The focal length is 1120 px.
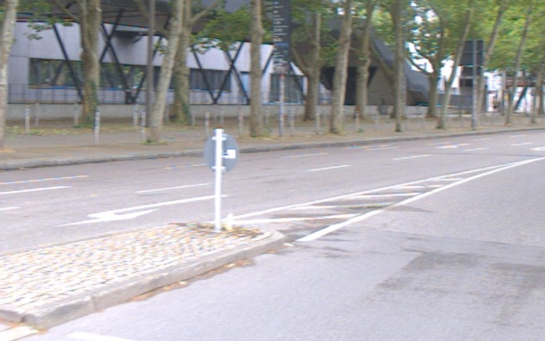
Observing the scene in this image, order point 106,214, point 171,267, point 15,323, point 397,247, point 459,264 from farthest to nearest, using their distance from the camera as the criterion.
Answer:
1. point 106,214
2. point 397,247
3. point 459,264
4. point 171,267
5. point 15,323

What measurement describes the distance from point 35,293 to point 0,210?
6.90 metres

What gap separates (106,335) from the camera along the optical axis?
7.33 meters

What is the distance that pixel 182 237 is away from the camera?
11149mm

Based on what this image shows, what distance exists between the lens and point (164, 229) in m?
11.6

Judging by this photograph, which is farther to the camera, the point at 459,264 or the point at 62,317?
the point at 459,264

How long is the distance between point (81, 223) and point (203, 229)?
6.50ft

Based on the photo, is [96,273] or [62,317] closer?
[62,317]

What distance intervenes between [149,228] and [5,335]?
195 inches

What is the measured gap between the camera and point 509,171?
962 inches

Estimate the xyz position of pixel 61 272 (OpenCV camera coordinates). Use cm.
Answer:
(-164, 76, 869)

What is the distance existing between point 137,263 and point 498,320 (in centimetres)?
295

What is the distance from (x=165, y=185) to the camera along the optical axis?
64.2 ft

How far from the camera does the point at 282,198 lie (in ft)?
55.5

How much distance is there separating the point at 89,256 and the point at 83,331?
7.39ft

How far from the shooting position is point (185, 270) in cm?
943

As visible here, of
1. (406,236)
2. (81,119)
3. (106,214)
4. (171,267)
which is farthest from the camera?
(81,119)

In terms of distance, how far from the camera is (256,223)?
13.6 m

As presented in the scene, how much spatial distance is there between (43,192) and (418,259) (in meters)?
7.91

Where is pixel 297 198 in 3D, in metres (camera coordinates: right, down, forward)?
(0.36, 0.40, 16.92)

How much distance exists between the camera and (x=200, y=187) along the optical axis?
19.1 metres

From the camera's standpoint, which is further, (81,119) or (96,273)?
(81,119)

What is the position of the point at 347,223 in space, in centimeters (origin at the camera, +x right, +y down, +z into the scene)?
(90, 62, 1380)
